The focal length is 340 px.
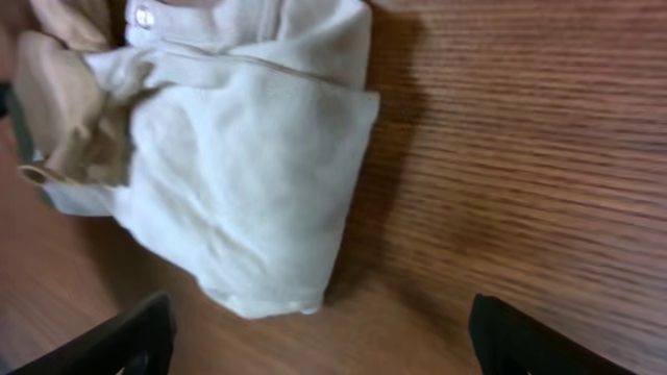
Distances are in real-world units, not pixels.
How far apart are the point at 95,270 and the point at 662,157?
0.331 meters

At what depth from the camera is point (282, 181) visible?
0.337ft

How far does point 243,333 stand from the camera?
0.187 meters

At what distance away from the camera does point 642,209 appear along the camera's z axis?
85 mm

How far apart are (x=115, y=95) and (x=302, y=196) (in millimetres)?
94

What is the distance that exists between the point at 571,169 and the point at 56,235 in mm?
357

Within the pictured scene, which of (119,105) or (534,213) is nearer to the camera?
(534,213)

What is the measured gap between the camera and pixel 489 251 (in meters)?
0.107

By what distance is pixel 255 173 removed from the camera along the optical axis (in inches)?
4.11

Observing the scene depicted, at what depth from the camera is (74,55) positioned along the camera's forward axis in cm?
15.1

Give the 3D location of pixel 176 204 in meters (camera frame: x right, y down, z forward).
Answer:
(-0.059, 0.007, 0.130)

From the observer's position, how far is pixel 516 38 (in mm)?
88

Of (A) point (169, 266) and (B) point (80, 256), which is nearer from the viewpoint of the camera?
(A) point (169, 266)

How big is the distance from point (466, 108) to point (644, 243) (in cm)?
5.7

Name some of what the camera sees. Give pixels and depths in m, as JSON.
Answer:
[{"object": "small round button", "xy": [145, 16], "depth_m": 0.125}]

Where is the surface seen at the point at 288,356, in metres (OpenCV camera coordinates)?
(-0.022, 0.088, 0.173)

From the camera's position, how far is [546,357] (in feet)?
0.213

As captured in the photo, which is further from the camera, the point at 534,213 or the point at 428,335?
the point at 428,335
